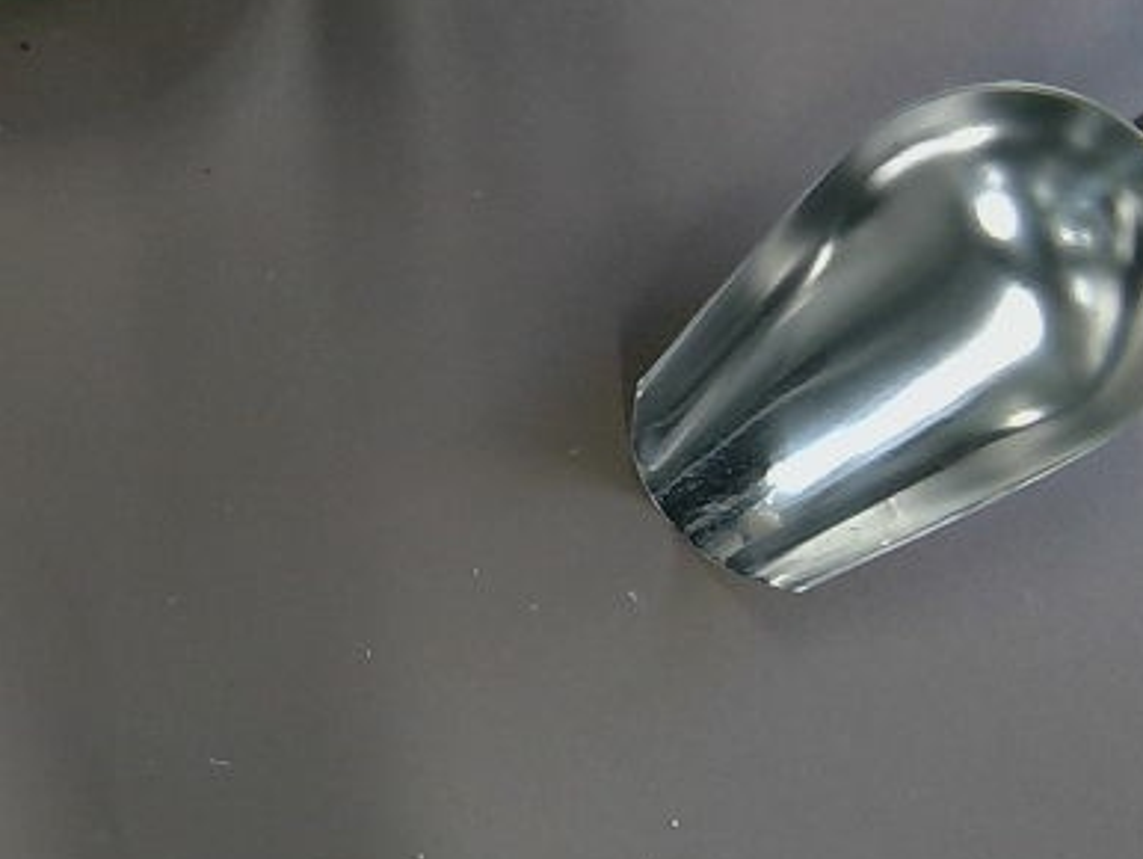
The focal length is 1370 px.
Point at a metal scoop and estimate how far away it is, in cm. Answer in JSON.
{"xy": [928, 348], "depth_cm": 35.7}
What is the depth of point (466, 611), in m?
0.381
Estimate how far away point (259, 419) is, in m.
0.387
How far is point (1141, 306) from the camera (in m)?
0.341
